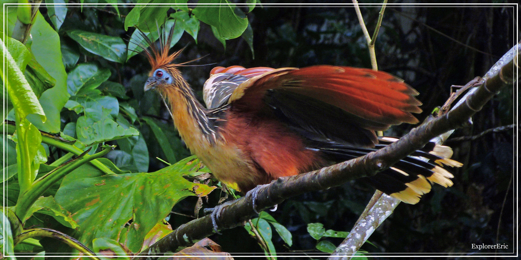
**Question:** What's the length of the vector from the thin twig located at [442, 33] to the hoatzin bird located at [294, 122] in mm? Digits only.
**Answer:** 482

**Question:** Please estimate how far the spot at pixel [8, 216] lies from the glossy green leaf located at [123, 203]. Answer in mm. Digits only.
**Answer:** 206

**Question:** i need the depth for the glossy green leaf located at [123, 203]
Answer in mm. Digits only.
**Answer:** 1084

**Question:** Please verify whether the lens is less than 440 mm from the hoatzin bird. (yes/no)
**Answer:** No.

